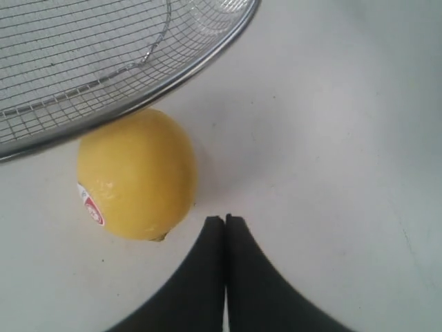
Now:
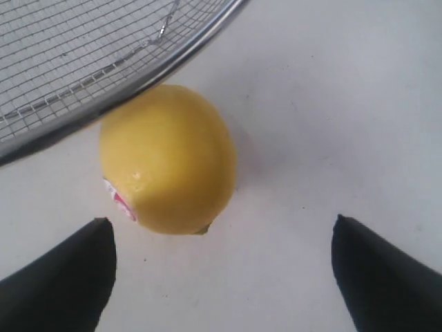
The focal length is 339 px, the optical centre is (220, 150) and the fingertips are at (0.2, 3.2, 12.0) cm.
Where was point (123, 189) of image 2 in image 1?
[95, 195]
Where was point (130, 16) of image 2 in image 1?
[119, 39]
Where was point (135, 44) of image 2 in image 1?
[120, 65]
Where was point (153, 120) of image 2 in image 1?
[131, 139]
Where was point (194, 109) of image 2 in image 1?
[168, 133]
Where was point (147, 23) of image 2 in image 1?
[134, 47]
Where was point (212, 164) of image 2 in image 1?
[176, 181]
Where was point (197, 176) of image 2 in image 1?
[162, 190]
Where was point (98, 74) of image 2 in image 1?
[82, 88]
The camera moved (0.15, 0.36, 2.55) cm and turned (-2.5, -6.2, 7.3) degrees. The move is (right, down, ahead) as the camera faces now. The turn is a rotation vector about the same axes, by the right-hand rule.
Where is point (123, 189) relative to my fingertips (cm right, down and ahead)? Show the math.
Same point in image 1: (95, 195)
Lens distortion: small
Without the rotation = (95, 195) rotated by (2.5, 6.2, -7.3) degrees = (141, 191)
Disparity in x = 141 - 123 = 18 px
Pixels from centre = 141 - 220 = -79 px
Depth = (focal length × move right - pixels from centre × move ahead) / disparity = (339 × 0.15 - (-79) × 2.55) / 18 = (50.85 - (-201.45)) / 18 = 252.3 / 18 = 14.0 cm
Right of the camera = (x - centre x) × depth / focal length = (123 - 220) × 14.0 / 339 = -4.0 cm
Down from the camera = (y - centre y) × depth / focal length = (189 - 150) × 14.0 / 339 = 1.6 cm
From the fingertips = (right, down, depth) - fingertips = (-4.0, 1.6, 14.0) - (0.2, 3.2, 12.0) = (-4.2, -1.6, 2.0) cm
Between the fingers? no
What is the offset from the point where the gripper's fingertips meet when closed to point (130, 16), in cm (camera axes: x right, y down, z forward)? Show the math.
Same point in image 1: (119, 39)
Lens distortion: small
Without the rotation = (119, 39) rotated by (2.5, 6.2, -7.3) degrees = (143, 37)
Disparity in y = 37 - 16 = 21 px
Pixels from centre = 37 - 150 = -113 px
Depth = (focal length × move down - pixels from centre × move ahead) / disparity = (339 × 0.36 - (-113) × 2.55) / 21 = (122.04 - (-288.15)) / 21 = 410.19 / 21 = 19.5 cm
Right of the camera = (x - centre x) × depth / focal length = (130 - 220) × 19.5 / 339 = -5.2 cm
Down from the camera = (y - centre y) × depth / focal length = (16 - 150) × 19.5 / 339 = -7.7 cm
From the fingertips = (right, down, depth) - fingertips = (-5.2, -7.7, 19.5) - (0.2, 3.2, 12.0) = (-5.4, -10.9, 7.5) cm
Between the fingers? no
